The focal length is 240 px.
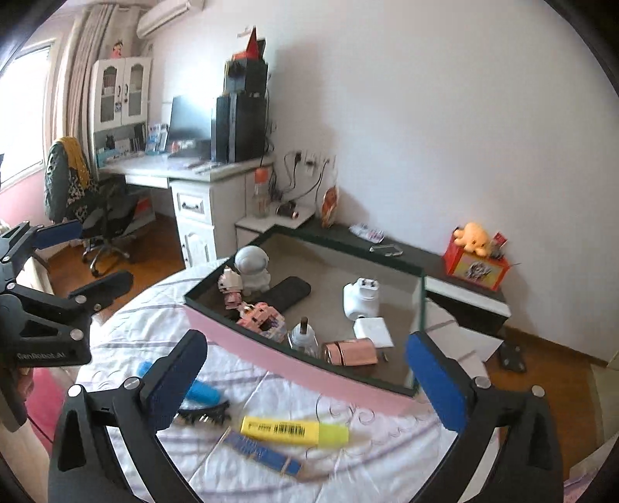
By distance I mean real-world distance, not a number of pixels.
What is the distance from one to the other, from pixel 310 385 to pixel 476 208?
1.262 meters

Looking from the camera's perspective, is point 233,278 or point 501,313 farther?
point 501,313

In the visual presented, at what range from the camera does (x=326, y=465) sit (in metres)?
0.166

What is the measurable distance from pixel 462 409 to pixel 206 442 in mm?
226

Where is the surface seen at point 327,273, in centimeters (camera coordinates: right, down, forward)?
(4.1, 1.4, 41.6)

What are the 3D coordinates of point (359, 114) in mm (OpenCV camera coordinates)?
(284, -775, 1033)

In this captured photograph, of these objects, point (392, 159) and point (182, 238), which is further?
point (182, 238)

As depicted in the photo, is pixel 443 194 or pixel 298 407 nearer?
pixel 298 407

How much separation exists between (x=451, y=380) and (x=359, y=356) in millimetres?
175

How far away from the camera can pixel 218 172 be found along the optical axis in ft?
3.130

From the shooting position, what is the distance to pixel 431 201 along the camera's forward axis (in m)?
1.098

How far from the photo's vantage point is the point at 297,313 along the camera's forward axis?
33.4 centimetres

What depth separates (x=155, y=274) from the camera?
1451 millimetres

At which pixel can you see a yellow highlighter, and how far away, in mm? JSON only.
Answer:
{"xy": [294, 430], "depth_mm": 188}

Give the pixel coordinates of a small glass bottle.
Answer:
(304, 337)

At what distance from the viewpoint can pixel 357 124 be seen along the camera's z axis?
41.87 inches

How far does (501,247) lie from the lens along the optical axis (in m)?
1.009

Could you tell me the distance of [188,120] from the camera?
49.10 inches

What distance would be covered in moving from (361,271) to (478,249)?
0.880 meters
